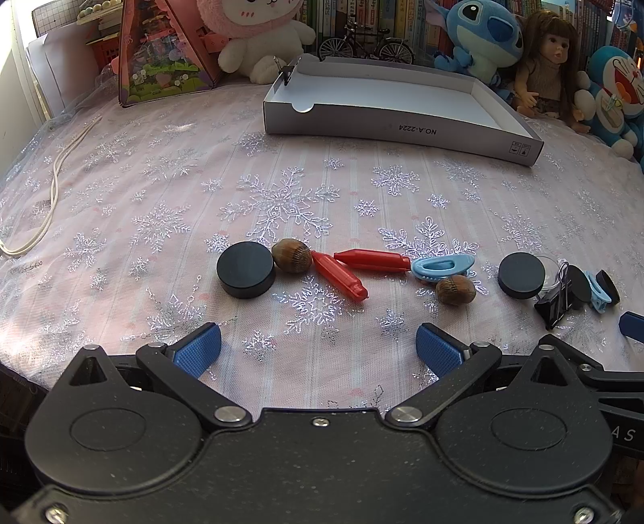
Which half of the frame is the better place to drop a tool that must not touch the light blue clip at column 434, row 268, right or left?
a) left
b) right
a)
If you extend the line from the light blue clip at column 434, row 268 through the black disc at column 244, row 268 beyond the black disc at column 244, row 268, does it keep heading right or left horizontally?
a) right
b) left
b)
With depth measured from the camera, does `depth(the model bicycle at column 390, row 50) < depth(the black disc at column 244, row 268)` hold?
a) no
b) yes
a)
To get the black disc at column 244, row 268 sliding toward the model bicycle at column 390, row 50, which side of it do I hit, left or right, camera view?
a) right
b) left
b)
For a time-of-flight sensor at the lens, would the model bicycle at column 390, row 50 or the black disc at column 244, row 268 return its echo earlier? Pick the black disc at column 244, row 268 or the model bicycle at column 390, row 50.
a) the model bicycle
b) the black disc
b)
